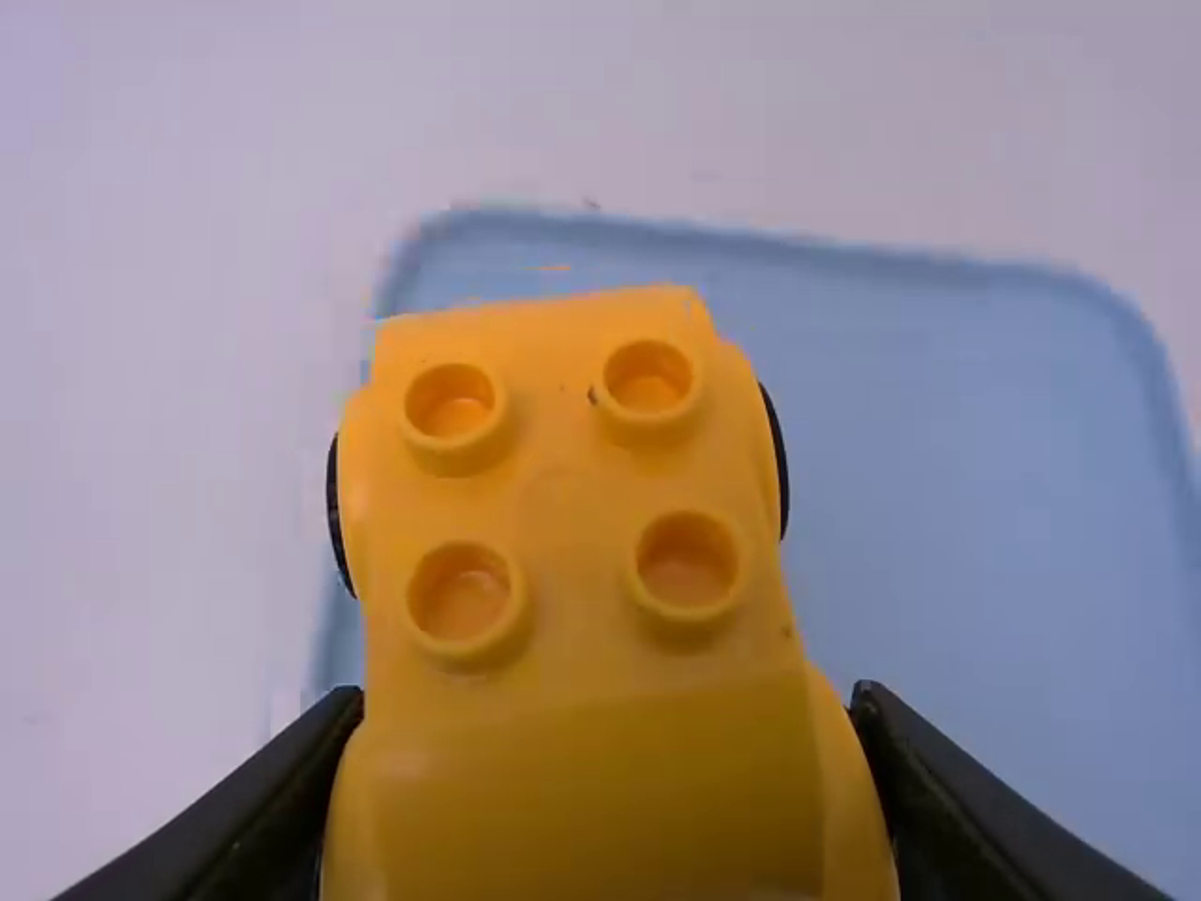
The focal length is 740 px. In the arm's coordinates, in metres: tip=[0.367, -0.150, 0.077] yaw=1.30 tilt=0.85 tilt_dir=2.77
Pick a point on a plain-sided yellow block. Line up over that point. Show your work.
Plain-sided yellow block: pixel (603, 721)
Where the gripper would land: (608, 728)
Offset right in the image: about -0.004 m
Offset up in the image: about -0.001 m
Image right, in the arm's axes = (cos(yaw), sin(yaw)) = (cos(1.30), sin(1.30)) = (0.267, 0.964)
Image up, in the arm's axes = (-sin(yaw), cos(yaw)) = (-0.964, 0.267)
Move = offset right * image right + offset up * image up = -0.004 * (0.267, 0.964) + (-0.001) * (-0.964, 0.267) = (0.000, -0.004) m
New position = tip + move = (0.367, -0.150) + (0.000, -0.004) = (0.367, -0.154) m
Distance to move = sqrt(0.000^2 + (-0.004)^2) = 0.004 m
Lined up already (within 0.02 m)? 0.004 < 0.02, so yes
